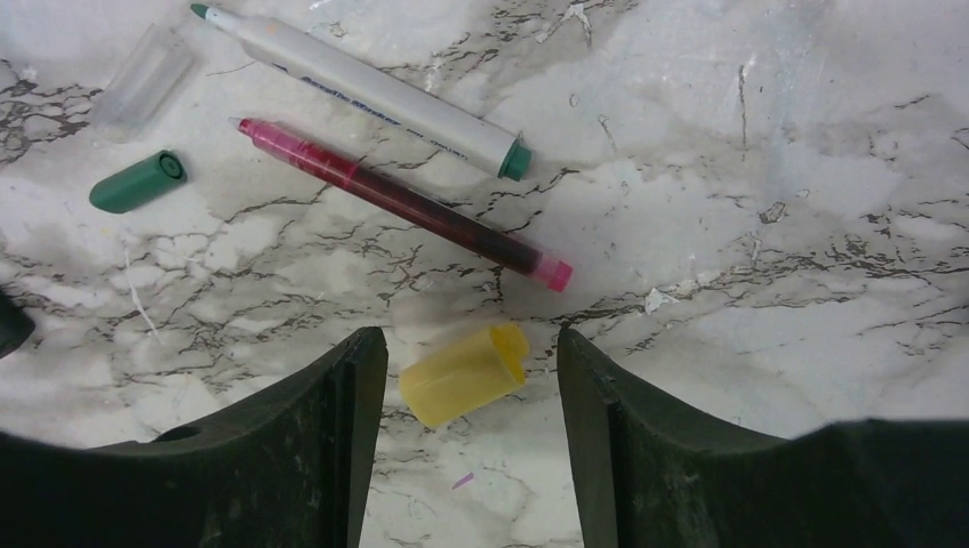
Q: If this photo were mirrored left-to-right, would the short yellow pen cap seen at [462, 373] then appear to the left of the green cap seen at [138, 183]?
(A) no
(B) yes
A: (B) yes
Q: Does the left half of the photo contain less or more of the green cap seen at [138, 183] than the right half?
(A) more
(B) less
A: (A) more
